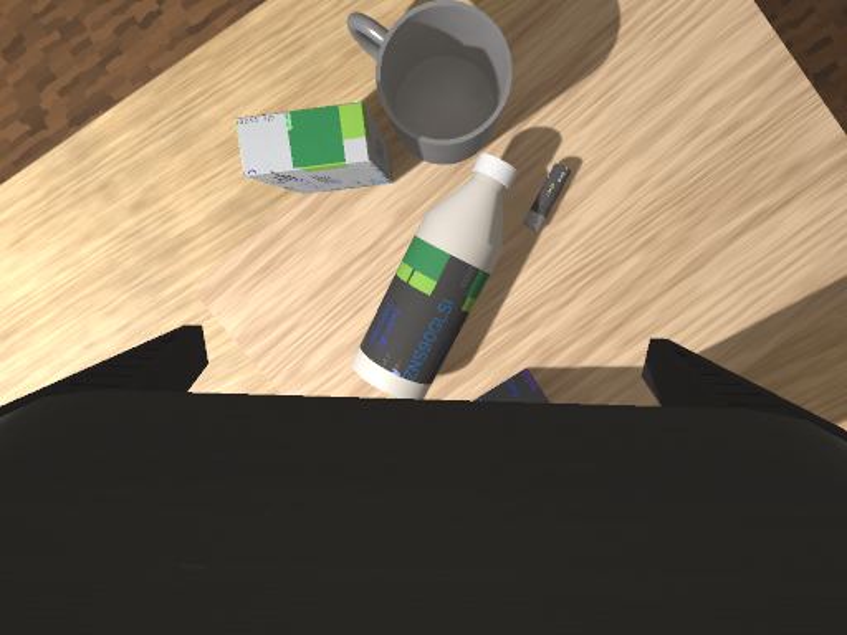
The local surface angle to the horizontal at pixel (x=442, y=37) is 90°.
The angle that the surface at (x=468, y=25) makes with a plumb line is 0°.
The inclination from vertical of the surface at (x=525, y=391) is 27°.
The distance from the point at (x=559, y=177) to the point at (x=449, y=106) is 4 inches.
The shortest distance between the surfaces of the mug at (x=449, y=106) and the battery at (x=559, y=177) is 2 inches.
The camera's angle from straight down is 9°.
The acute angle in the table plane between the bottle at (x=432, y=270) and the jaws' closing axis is 65°.
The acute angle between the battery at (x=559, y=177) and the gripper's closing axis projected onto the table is 65°.
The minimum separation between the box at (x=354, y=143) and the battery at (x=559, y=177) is 4 inches.
